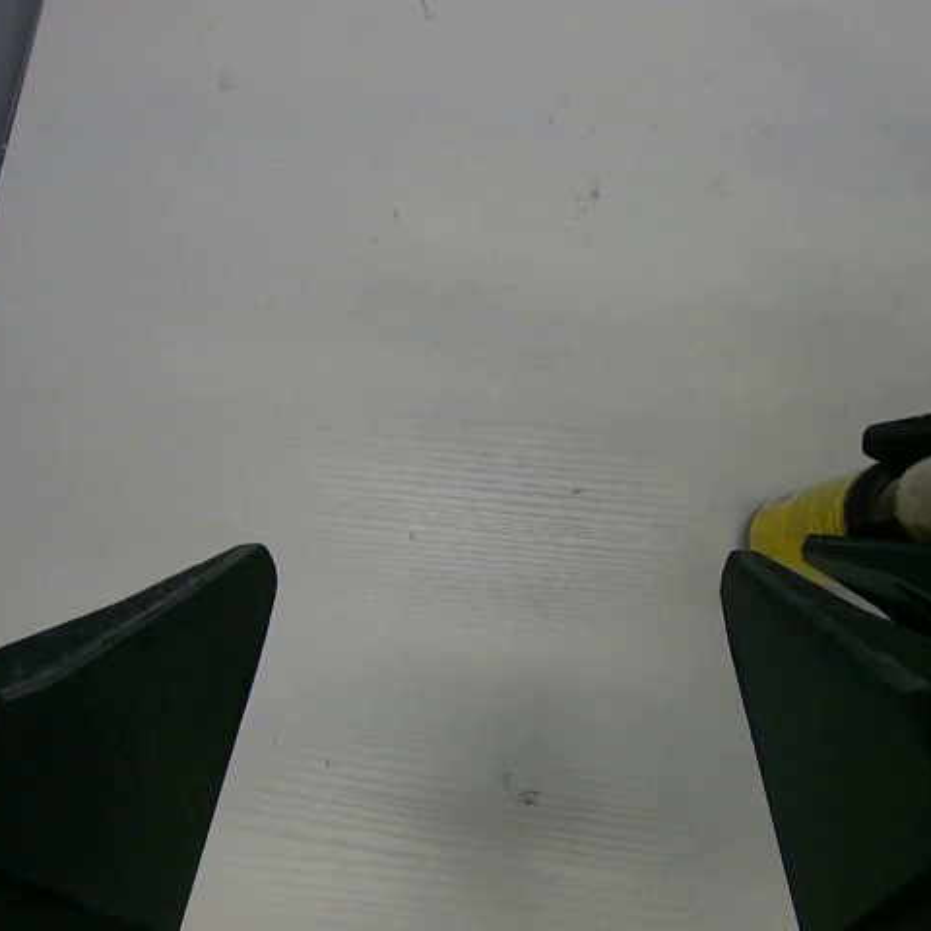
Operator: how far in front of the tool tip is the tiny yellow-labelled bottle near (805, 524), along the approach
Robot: 2.8 inches
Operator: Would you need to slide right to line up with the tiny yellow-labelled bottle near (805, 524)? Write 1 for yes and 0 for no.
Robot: 1
